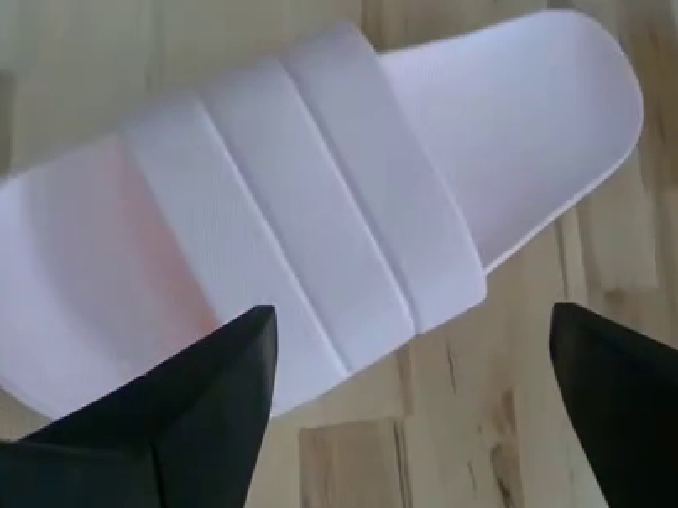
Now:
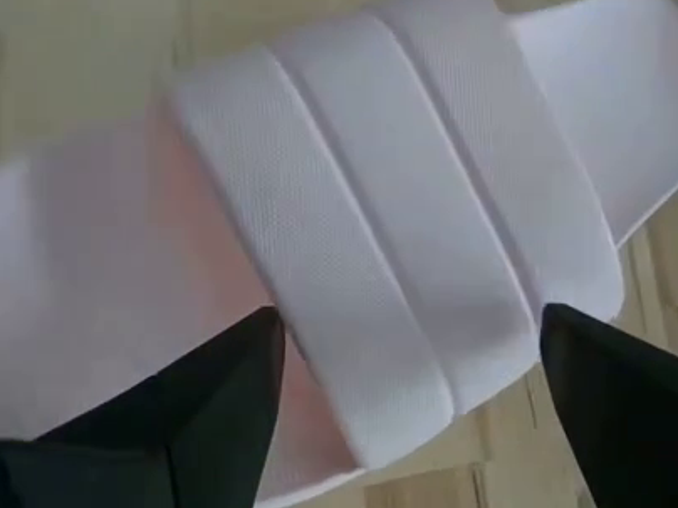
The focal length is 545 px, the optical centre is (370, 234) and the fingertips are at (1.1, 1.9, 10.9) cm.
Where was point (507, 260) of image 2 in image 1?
[386, 265]
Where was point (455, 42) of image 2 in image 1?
[339, 85]
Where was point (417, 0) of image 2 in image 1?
[311, 50]
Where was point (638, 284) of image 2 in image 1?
[565, 271]
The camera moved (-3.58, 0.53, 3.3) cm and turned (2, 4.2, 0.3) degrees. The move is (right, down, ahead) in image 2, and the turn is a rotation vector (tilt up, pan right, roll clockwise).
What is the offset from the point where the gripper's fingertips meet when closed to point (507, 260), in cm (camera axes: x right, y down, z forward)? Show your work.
Match in image 1: (386, 265)
Lens distortion: small
With the camera's turn undone = (386, 265) rotated by (-2, -4.2, -0.3) degrees = (346, 284)
Disparity in x = 346 - 507 = -161 px
Pixels from centre = 346 - 370 = -24 px
Depth = (focal length · move right - pixels from centre · move ahead) / disparity = (545 · (-3.58) - (-24) · 3.3) / (-161) = (-1951.1 - (-79.2)) / (-161) = -1871.9 / (-161) = 11.6 cm
Right of the camera = (x - centre x) · depth / focal length = (507 - 370) · 11.6 / 545 = 2.9 cm
Down from the camera = (y - centre y) · depth / focal length = (260 - 234) · 11.6 / 545 = 0.6 cm
From the fingertips = (right, down, depth) - fingertips = (2.9, 0.6, 11.6) - (1.1, 1.9, 10.9) = (1.8, -1.3, 0.7) cm
Would closing now pinch that exact spot? maybe
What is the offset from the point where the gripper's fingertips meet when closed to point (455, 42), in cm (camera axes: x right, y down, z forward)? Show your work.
Match in image 1: (339, 85)
Lens distortion: small
With the camera's turn undone = (339, 85) rotated by (-2, -4.2, -0.3) degrees = (298, 105)
Disparity in x = 298 - 455 = -157 px
Pixels from centre = 298 - 370 = -72 px
Depth = (focal length · move right - pixels from centre · move ahead) / disparity = (545 · (-3.58) - (-72) · 3.3) / (-157) = (-1951.1 - (-237.6)) / (-157) = -1713.5 / (-157) = 10.9 cm
Right of the camera = (x - centre x) · depth / focal length = (455 - 370) · 10.9 / 545 = 1.7 cm
Down from the camera = (y - centre y) · depth / focal length = (42 - 234) · 10.9 / 545 = -3.8 cm
From the fingertips = (right, down, depth) - fingertips = (1.7, -3.8, 10.9) - (1.1, 1.9, 10.9) = (0.6, -5.7, 0.0) cm
Would closing now pinch that exact spot? no
